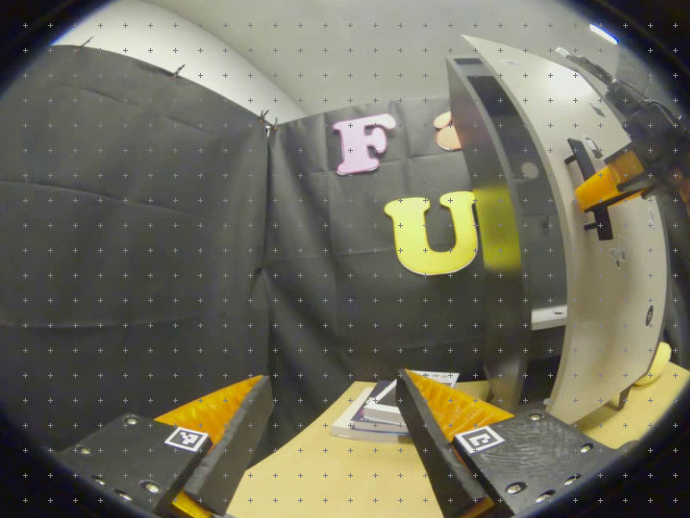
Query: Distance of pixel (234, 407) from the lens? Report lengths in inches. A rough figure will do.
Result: 4
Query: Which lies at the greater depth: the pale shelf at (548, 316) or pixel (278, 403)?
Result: pixel (278, 403)
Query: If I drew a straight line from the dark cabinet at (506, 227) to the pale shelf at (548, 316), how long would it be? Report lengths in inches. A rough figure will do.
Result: 8
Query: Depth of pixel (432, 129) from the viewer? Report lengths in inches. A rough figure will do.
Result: 39
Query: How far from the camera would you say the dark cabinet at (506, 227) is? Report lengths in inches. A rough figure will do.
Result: 17
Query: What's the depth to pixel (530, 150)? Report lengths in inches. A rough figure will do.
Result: 24
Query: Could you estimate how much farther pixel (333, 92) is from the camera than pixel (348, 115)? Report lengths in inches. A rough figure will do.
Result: 44
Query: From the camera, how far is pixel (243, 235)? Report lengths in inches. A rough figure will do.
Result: 38
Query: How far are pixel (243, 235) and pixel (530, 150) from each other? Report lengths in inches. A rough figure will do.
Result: 43
